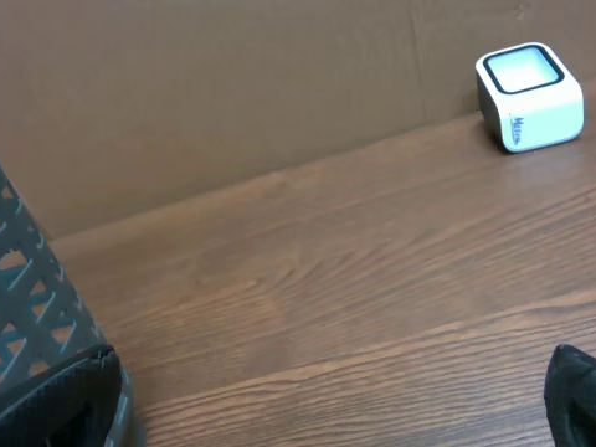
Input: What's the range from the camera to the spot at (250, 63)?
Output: 56.1 centimeters
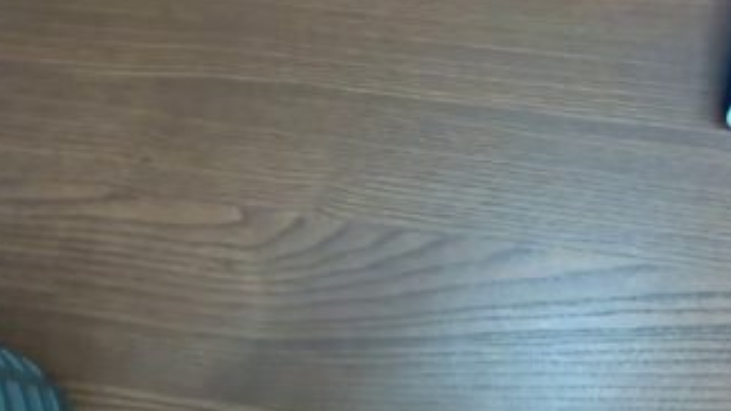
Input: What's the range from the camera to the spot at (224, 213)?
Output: 48.3 centimeters
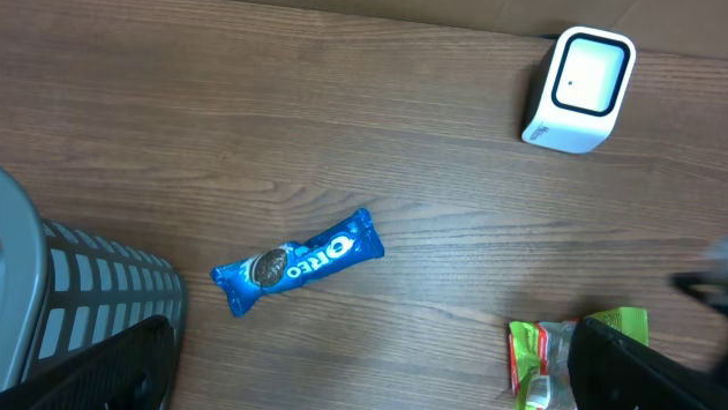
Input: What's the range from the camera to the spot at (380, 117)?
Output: 49.0 centimeters
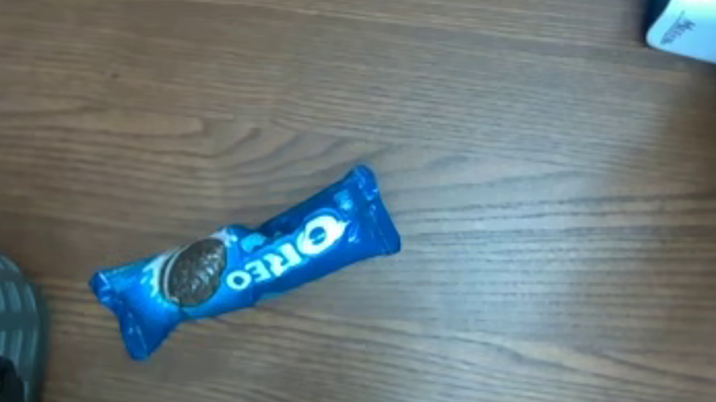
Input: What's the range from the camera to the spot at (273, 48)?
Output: 47.8 centimeters
